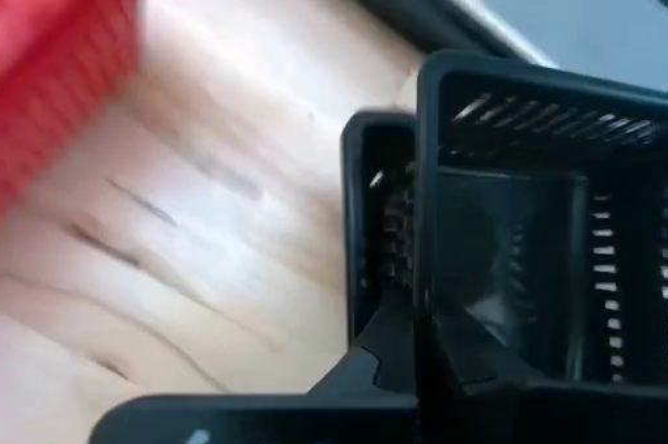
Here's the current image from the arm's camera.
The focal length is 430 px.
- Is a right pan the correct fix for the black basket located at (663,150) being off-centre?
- yes
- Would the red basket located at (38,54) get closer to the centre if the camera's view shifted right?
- no
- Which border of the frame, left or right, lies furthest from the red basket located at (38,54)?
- right
